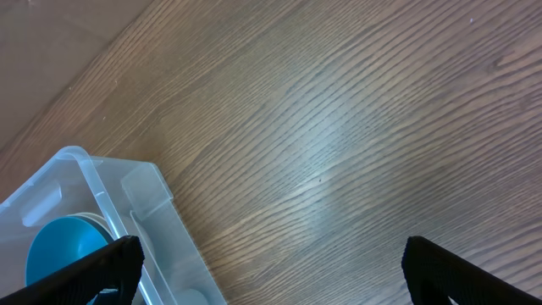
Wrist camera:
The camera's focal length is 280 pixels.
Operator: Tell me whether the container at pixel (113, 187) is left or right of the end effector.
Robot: Easy: left.
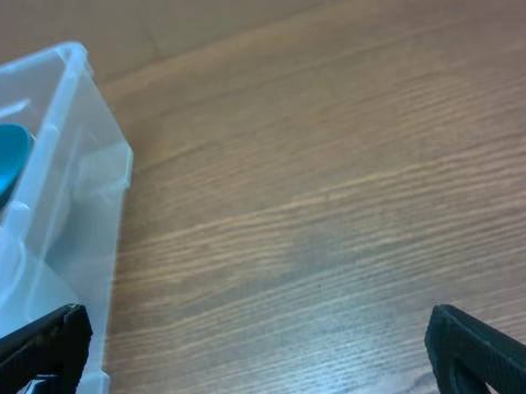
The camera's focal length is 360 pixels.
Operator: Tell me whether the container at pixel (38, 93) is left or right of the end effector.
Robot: Easy: left.
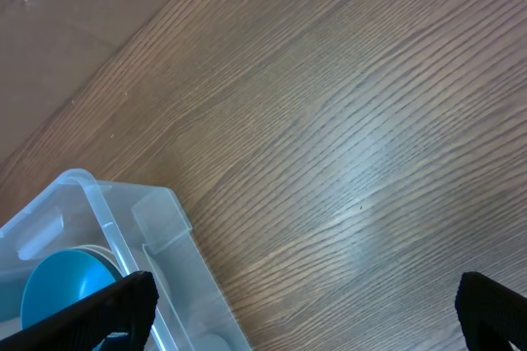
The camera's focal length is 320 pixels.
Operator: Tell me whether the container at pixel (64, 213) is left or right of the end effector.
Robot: Easy: left.
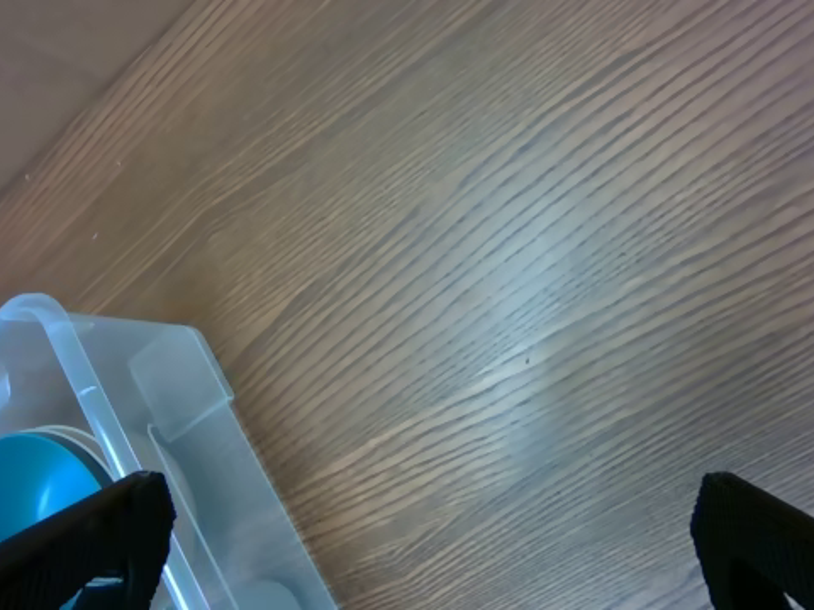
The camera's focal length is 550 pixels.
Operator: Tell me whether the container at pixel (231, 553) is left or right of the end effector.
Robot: Easy: left.
